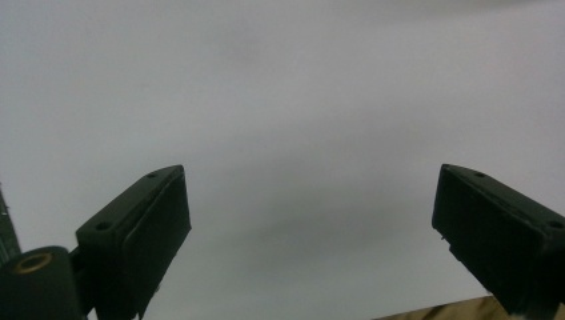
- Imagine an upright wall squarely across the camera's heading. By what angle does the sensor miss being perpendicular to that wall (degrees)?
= 13
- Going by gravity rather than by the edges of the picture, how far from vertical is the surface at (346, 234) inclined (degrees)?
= 90
